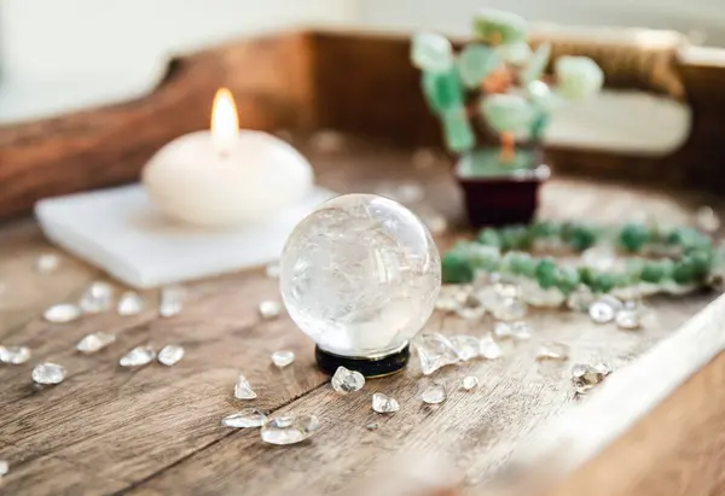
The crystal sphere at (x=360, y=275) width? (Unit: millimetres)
About 52 mm

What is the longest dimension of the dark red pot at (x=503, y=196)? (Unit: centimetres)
About 3.7 cm

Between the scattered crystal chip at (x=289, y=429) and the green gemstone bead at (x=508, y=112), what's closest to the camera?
The scattered crystal chip

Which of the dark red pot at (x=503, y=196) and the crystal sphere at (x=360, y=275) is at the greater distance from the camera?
The dark red pot

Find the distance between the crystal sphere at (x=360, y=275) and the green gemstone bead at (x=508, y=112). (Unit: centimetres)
About 15.8 cm

